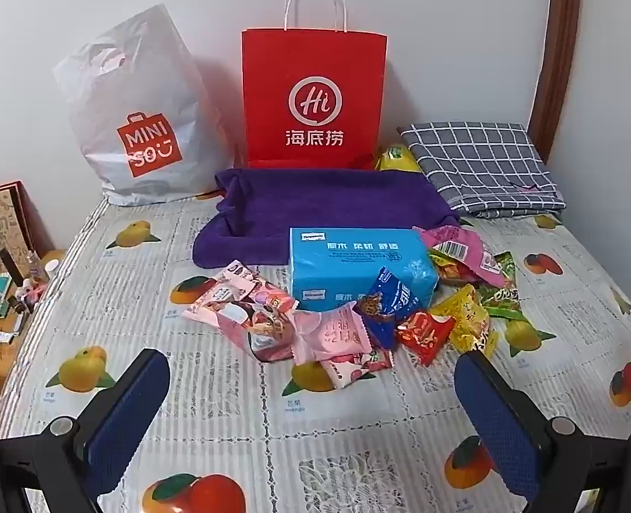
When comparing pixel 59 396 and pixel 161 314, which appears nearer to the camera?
pixel 59 396

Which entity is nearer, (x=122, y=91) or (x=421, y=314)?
(x=421, y=314)

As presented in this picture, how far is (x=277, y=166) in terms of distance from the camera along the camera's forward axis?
1.877 feet

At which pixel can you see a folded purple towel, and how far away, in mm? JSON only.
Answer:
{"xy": [319, 207], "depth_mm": 534}

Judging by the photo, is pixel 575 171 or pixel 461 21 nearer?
pixel 461 21

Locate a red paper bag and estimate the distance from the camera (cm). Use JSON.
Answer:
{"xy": [313, 95], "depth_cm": 49.8}

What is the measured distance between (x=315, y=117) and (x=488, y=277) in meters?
0.357

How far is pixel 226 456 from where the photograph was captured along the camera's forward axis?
0.237m

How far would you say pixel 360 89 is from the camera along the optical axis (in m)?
0.501

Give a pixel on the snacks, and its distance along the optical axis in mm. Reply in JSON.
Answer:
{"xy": [374, 313], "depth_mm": 313}

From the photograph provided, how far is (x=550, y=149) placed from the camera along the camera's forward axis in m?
0.689

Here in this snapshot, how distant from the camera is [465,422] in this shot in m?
0.266

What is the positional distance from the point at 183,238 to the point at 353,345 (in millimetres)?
291

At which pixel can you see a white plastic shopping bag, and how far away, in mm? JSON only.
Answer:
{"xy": [134, 112], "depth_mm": 424}

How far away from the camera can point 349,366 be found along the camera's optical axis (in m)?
0.300

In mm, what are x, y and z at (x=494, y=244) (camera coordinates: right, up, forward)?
(280, 18, 487)

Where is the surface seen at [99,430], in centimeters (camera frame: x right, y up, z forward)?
(-5.1, -4.1, 6.2)

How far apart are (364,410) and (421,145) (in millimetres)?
506

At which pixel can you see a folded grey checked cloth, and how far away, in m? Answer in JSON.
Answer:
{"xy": [481, 162], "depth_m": 0.619}

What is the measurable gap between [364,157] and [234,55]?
304 millimetres

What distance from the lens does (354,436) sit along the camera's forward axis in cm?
25.7

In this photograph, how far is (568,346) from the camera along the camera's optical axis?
32.6cm

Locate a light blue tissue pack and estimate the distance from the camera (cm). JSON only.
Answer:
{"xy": [358, 263], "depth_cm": 34.7}
